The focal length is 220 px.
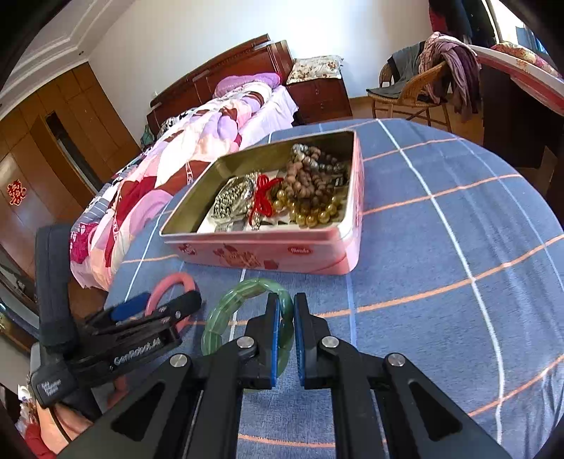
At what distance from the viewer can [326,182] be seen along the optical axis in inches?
7.67

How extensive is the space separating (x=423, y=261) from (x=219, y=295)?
0.553 feet

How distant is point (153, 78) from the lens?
180.4cm

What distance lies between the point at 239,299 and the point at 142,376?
0.148m

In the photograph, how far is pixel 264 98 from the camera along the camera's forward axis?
4.151ft

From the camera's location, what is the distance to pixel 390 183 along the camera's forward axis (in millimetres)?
192

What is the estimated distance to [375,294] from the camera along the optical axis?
0.439 feet

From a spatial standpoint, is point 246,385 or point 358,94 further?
point 358,94

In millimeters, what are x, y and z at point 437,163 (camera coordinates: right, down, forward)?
(163, -85, 178)

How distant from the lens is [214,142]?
2.402 feet

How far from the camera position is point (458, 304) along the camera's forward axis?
10.2 centimetres

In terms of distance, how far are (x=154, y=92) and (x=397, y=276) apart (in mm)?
3277

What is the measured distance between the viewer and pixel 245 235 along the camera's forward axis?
0.151 metres

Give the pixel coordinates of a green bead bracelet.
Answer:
(243, 293)

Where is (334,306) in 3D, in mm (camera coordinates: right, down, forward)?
(34, 43, 140)

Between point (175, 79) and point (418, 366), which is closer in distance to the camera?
point (418, 366)

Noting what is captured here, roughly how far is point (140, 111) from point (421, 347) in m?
3.596

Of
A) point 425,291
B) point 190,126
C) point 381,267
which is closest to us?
point 425,291

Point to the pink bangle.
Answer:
(173, 280)
